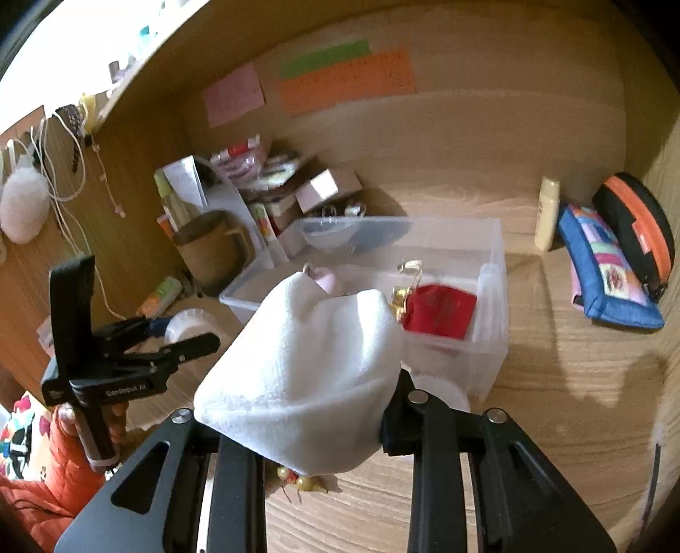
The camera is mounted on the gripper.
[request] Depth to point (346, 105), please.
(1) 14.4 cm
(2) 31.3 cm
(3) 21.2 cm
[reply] (2) 31.3 cm
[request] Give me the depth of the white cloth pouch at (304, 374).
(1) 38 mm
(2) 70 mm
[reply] (2) 70 mm
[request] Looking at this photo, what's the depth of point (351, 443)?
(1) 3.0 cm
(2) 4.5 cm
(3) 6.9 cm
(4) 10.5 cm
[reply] (3) 6.9 cm
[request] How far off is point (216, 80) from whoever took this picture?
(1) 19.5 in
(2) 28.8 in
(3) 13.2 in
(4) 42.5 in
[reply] (3) 13.2 in
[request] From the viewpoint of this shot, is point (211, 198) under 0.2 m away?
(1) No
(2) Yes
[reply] (1) No
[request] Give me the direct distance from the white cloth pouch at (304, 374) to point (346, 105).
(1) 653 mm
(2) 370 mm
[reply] (2) 370 mm
